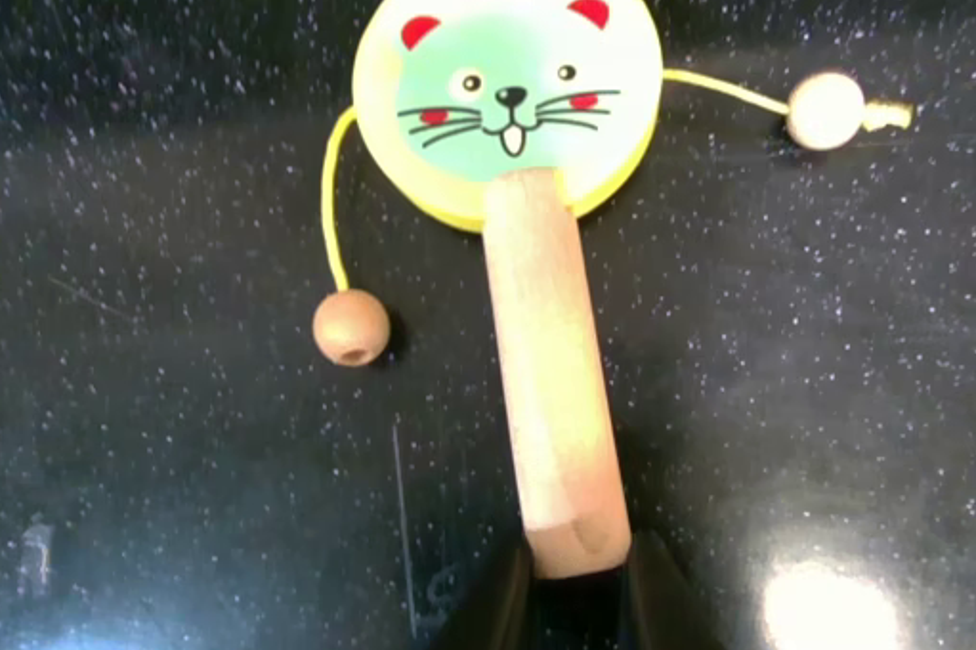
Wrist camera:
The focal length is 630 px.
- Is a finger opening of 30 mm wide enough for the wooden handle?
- Yes.
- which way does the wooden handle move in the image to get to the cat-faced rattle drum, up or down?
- Up.
